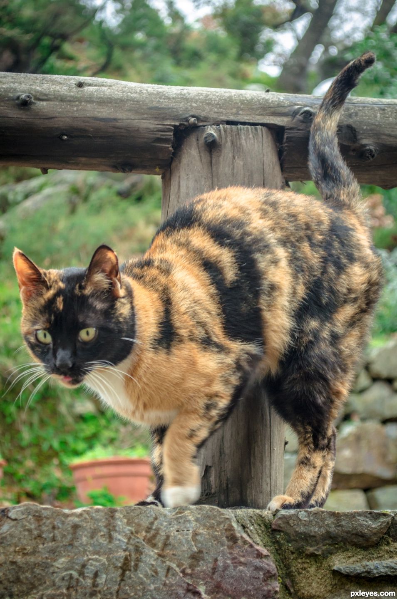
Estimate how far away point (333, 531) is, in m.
1.885
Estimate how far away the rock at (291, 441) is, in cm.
592.6
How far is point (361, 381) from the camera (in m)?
6.520
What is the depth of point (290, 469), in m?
5.914
